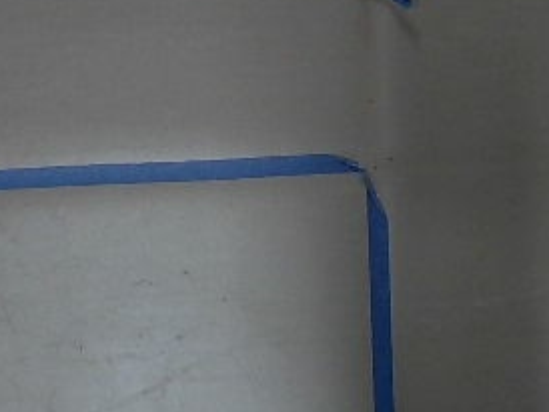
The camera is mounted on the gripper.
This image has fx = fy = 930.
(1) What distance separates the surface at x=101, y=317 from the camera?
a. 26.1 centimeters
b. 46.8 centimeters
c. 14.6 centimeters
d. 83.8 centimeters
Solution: b
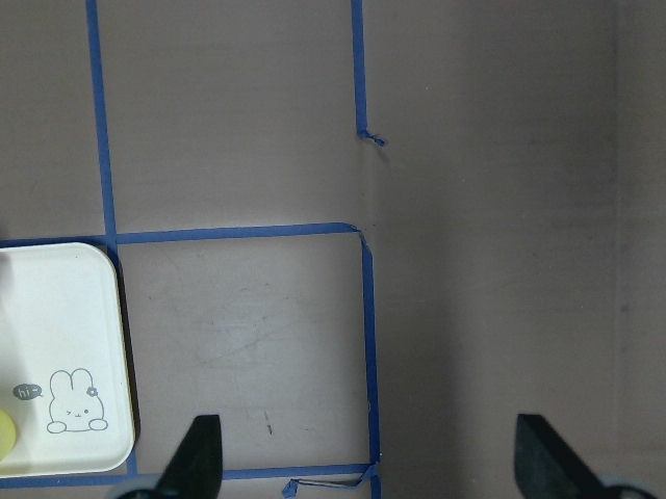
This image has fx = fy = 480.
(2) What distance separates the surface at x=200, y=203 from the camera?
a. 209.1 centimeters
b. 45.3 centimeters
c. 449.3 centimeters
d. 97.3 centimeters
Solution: b
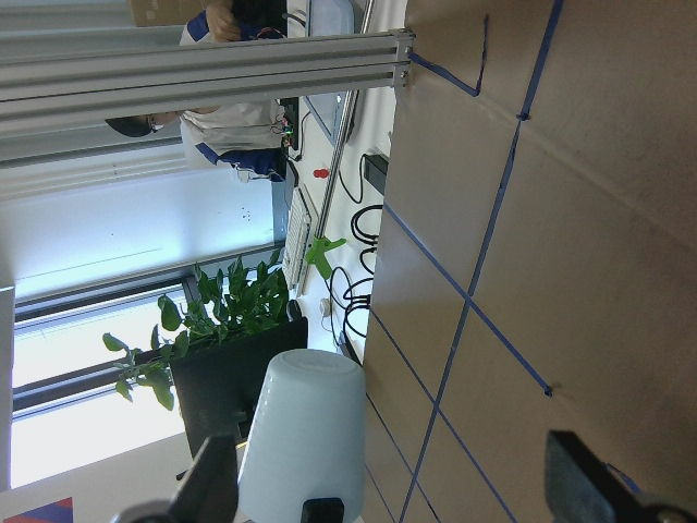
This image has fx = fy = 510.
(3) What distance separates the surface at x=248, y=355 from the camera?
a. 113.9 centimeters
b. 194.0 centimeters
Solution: a
